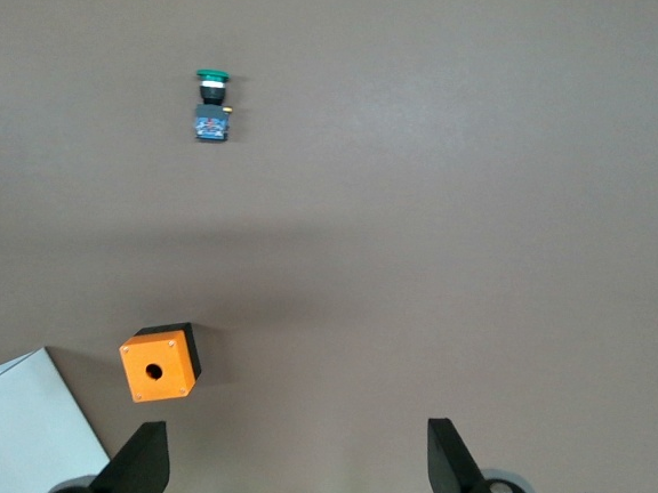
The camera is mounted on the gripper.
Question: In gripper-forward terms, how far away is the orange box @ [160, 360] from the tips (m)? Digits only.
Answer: 0.380

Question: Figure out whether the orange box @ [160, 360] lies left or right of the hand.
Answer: left

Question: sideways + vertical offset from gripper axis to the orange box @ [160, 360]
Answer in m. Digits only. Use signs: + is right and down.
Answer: -0.194, 0.103

